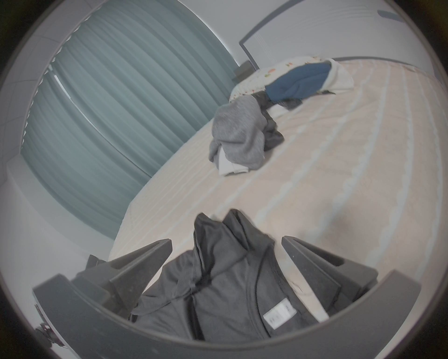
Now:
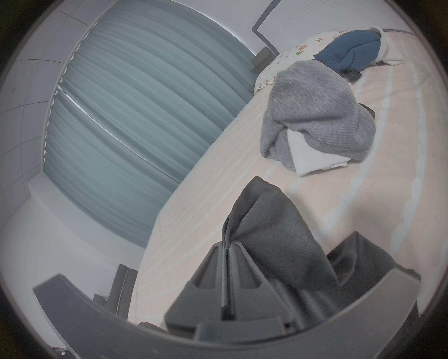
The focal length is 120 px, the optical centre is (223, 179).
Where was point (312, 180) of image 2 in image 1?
[228, 179]
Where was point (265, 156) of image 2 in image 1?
[211, 160]
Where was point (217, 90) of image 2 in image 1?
[196, 94]
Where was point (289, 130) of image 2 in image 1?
[221, 146]
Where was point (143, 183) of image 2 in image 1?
[117, 174]
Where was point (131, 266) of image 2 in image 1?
[101, 257]
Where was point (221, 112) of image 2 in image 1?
[197, 114]
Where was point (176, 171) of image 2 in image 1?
[149, 165]
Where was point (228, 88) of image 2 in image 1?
[207, 93]
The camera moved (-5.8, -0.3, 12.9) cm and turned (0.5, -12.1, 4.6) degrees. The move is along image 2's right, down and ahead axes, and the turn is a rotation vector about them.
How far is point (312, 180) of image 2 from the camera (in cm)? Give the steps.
In image 1: (228, 179)
Lens distortion: too large to triangulate
Estimated depth ≈ 15.3 cm
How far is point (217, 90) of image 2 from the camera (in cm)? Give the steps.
In image 1: (196, 94)
Lens distortion: too large to triangulate
Estimated depth ≈ 105.4 cm
